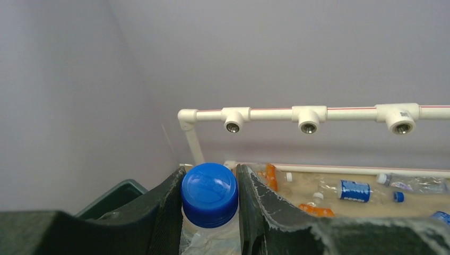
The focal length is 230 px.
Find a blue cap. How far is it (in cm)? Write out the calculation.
Location: (210, 199)
Opposite edges: (209, 163), (209, 227)
Size in the image = 227 - 163 = 64 px
Real size ≈ 3.2 cm
Depth = focal length · real size / size in the image = 230 · 3.2 / 64 = 11.5 cm
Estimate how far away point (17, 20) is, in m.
0.419
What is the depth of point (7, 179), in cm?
40.7
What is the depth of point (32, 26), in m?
0.442
